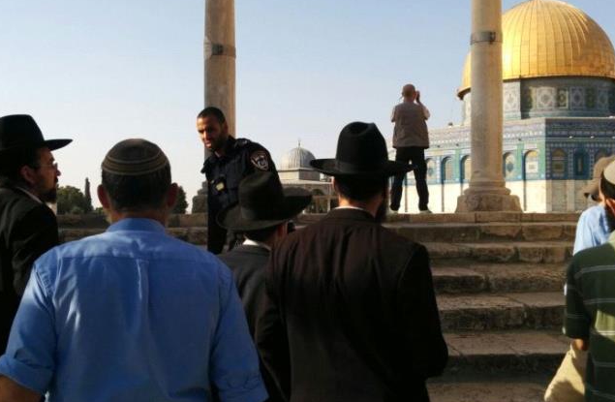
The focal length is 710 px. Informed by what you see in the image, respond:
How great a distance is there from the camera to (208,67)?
11.2 meters

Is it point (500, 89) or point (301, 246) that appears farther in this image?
point (500, 89)

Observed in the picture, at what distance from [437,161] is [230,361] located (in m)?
37.9

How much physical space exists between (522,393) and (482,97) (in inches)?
315

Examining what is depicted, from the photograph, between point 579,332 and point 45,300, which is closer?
point 45,300

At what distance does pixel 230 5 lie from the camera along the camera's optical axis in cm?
1126

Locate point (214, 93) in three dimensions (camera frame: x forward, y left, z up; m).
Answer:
(11.17, 1.48, 1.71)

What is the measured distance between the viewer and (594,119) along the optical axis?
34302 millimetres

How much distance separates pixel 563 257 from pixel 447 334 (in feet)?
7.65

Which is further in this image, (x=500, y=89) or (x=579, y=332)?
(x=500, y=89)

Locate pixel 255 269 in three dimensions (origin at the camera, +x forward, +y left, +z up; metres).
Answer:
(2.52, 0.19, -0.25)

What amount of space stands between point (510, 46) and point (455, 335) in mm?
35257

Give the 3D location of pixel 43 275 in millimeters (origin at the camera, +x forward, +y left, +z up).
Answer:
(1569, 590, -166)

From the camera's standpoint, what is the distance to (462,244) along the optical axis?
691 centimetres

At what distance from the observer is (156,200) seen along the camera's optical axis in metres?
1.71

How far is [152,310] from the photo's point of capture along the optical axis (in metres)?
1.57

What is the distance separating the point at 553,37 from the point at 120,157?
38535mm

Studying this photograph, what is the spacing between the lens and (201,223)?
826 cm

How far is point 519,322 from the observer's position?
4897mm

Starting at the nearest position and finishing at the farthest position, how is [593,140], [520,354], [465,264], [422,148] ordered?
[520,354] → [465,264] → [422,148] → [593,140]

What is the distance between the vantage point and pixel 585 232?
3433mm

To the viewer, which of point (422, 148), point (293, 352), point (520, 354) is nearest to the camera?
point (293, 352)

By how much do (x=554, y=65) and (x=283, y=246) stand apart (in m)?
37.3
